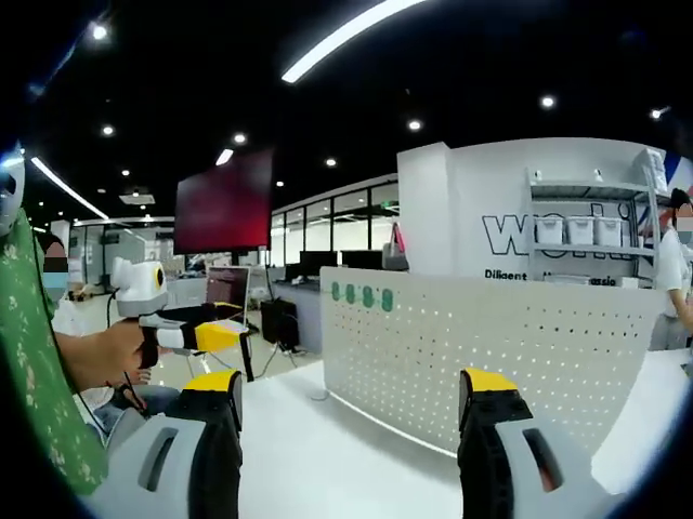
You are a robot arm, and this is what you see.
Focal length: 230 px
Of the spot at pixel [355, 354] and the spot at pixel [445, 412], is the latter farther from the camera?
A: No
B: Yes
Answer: A
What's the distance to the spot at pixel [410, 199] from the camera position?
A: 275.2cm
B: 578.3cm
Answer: A
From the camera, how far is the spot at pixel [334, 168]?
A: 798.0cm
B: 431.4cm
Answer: B
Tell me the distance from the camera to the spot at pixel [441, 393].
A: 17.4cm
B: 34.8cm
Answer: B
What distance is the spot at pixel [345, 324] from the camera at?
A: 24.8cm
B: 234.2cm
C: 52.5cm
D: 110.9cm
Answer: C
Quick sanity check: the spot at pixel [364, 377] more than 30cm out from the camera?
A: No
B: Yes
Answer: B
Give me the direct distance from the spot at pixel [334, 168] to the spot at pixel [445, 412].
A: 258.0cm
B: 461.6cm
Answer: B
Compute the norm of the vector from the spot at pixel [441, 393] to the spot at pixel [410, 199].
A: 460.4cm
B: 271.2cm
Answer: B
